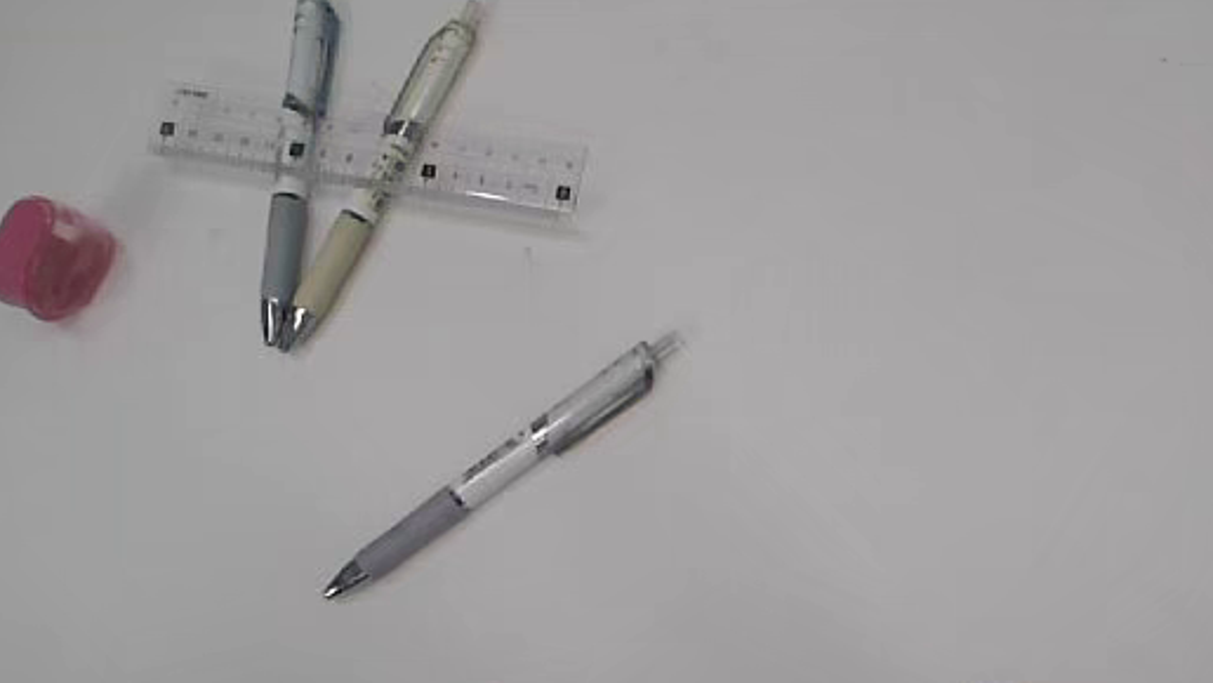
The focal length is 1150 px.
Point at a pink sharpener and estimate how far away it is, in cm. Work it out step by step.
Position in the image: (50, 255)
Edge pixels: (25, 311), (72, 210)
Size in the image = sqrt((72 - 25)**2 + (311 - 210)**2) = 111 px
True size ~ 3.9 cm
Distance = focal length * true size / size in the image = 1150 * 3.9 / 111 = 40.4 cm
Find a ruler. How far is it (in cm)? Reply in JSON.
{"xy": [507, 175], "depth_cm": 41.7}
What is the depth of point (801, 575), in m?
0.391
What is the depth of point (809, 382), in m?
0.404
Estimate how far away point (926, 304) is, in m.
0.407
